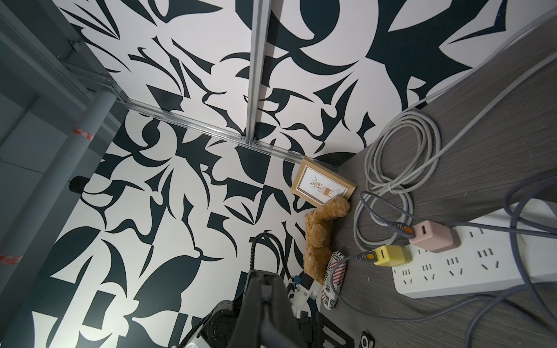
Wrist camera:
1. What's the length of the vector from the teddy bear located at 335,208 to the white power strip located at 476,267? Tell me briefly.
Just about 38.7 cm.
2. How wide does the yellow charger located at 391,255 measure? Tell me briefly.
3.4 cm
